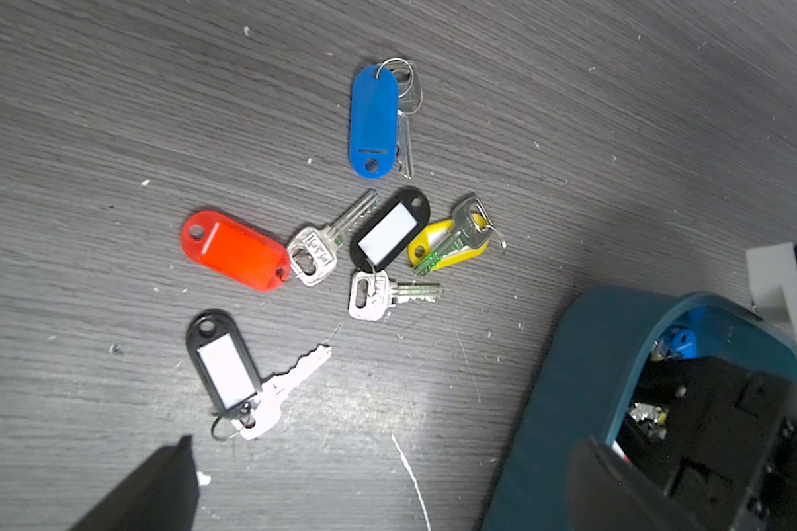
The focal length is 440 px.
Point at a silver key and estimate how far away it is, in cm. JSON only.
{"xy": [311, 248], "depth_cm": 21.0}
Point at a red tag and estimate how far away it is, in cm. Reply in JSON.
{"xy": [223, 245], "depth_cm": 19.3}
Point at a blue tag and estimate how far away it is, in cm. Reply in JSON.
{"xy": [373, 110], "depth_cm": 20.7}
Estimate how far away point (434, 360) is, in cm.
24.3
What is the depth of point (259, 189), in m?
0.199
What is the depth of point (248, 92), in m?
0.193
